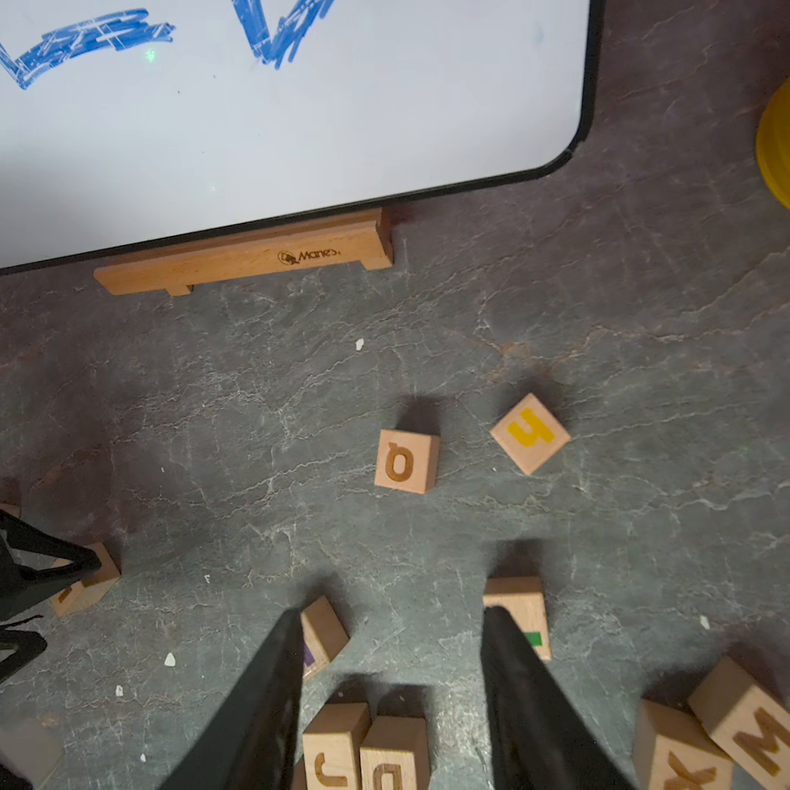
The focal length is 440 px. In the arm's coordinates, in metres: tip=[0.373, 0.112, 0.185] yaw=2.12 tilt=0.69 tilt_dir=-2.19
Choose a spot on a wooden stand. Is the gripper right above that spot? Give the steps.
Wooden stand: at (242, 257)
Where the gripper would land: (482, 530)
Error right in the picture: about -0.125 m
Error up in the picture: about 0.144 m
Picture right, in the arm's axes = (cos(yaw), sin(yaw)) = (cos(2.12), sin(2.12)) = (-0.522, 0.853)
Picture up, in the arm's axes = (-sin(yaw), cos(yaw)) = (-0.853, -0.522)
Move = error right * picture right + error up * picture up = -0.125 * (-0.522, 0.853) + 0.144 * (-0.853, -0.522) = (-0.058, -0.182) m
Target = tip + move = (0.373, 0.112) + (-0.058, -0.182) = (0.315, -0.070) m
Distance to move = sqrt((-0.058)^2 + (-0.182)^2) = 0.191 m
Lined up (within 0.02 m)? 0.191 >= 0.02, so no
